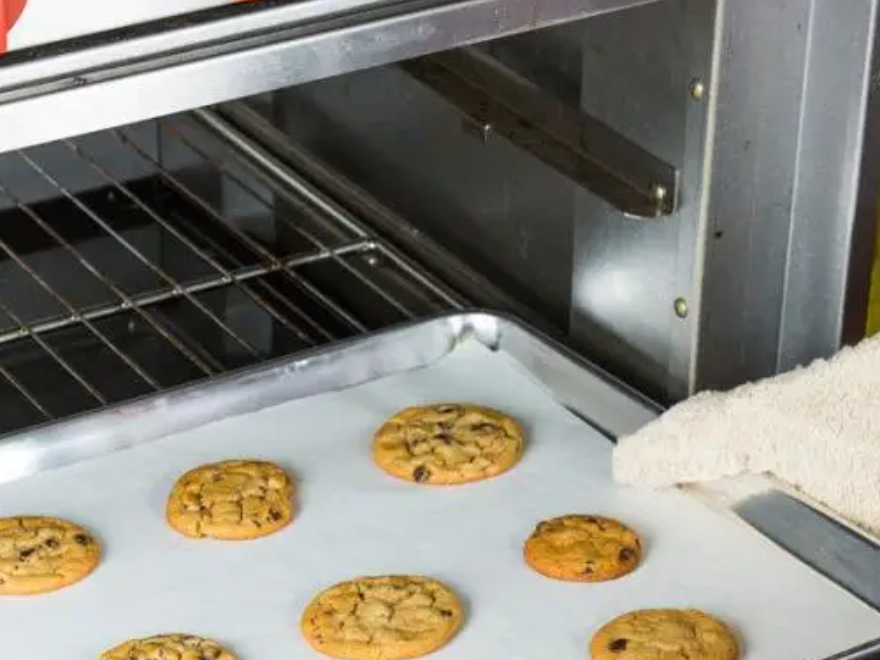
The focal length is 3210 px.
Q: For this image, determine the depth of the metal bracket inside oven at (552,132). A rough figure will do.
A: Relative to the camera, the metal bracket inside oven at (552,132) sits at a depth of 1.6 meters.
